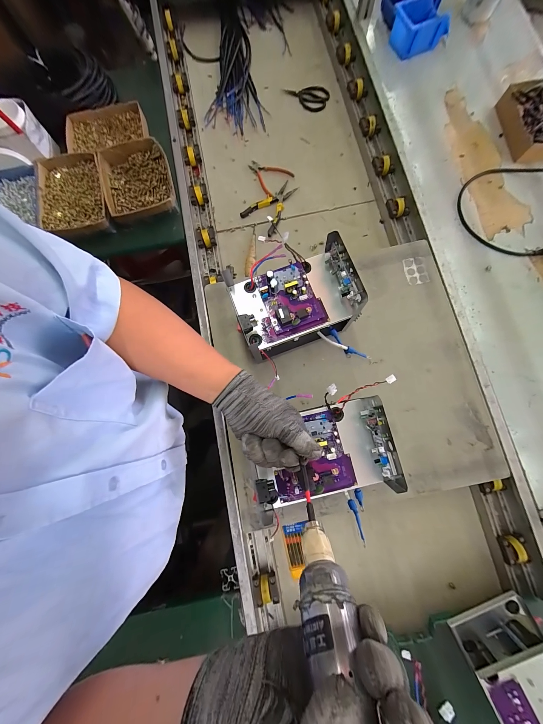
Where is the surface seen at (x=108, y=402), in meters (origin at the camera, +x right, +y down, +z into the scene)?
(-0.162, 0.041, 0.247)

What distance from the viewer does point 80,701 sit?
0.213 meters

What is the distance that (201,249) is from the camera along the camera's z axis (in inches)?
27.98

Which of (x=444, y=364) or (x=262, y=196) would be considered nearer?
(x=444, y=364)

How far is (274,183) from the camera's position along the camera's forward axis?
788 millimetres

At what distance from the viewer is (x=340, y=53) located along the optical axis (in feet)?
2.859

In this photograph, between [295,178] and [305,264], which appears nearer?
[305,264]

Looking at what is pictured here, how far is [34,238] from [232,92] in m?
1.027

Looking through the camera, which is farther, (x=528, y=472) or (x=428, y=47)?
(x=428, y=47)

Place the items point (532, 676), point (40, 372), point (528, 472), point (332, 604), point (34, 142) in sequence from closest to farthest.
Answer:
point (332, 604), point (40, 372), point (532, 676), point (528, 472), point (34, 142)

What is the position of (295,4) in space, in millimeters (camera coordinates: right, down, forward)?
(95, -1441, 1004)

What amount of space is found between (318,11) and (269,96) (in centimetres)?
55.7

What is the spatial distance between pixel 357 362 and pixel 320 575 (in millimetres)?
478

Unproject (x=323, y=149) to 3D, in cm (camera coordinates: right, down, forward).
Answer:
(17.0, -69.1, 81.0)

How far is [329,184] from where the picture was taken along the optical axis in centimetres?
78.5

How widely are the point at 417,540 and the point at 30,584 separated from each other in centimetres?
72.1

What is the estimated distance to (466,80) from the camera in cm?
84.8

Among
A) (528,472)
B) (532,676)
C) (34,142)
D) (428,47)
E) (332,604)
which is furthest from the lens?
(428,47)

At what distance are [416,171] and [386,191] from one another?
0.274 ft

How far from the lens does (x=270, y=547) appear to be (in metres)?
0.578

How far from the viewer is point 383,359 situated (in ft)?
1.985

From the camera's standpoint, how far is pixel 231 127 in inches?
32.38

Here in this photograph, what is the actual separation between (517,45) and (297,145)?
81.0 centimetres
